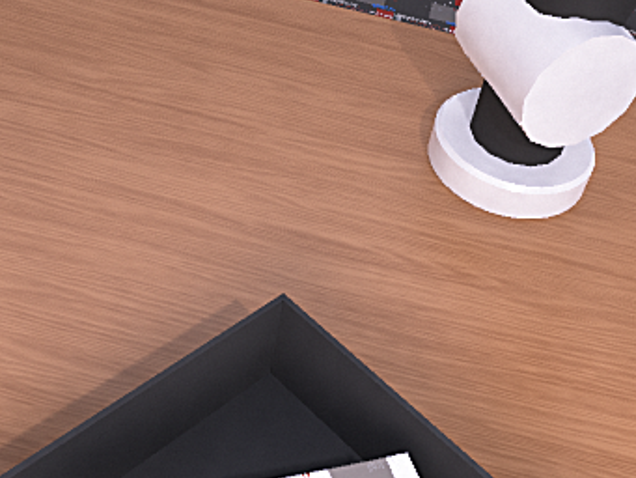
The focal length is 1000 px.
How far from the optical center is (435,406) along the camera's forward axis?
0.66 meters

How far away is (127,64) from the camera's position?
2.860ft

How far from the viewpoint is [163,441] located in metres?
0.60

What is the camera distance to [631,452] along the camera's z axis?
659mm

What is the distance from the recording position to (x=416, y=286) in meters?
0.73

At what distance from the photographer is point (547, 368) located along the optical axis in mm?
698

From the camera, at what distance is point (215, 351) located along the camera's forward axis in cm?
58.4

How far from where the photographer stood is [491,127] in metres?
0.79
